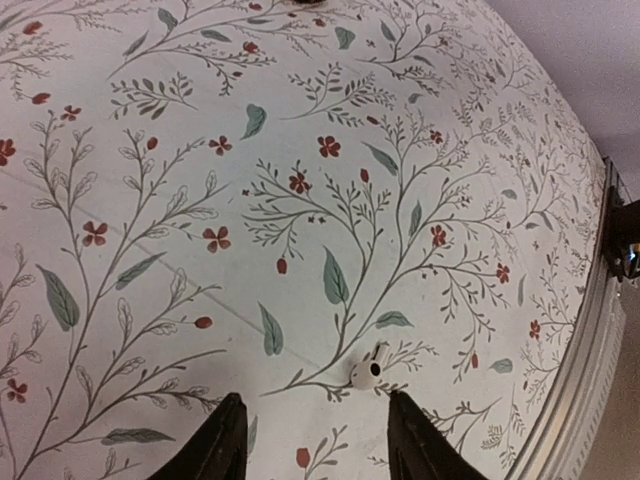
Which is more close to camera, point x=276, y=403 or point x=407, y=223? Reply in plain English.
Answer:
Closer: point x=276, y=403
Compute the norm of the vector from point x=349, y=400 to point x=407, y=223. I need it in inches. No need to be exact. Reply in plain English.
Answer:
Around 5 in, point to point.
How far is point x=600, y=107 located from point x=382, y=262? I need it in inches. No need to be exact. Reply in plain English.
Answer:
Looks like 25 in.
Tell me the distance between point x=299, y=224 and point x=198, y=187. I need it in inches. No need to be exact. Reply in plain English.
Answer:
They're about 2 in apart.
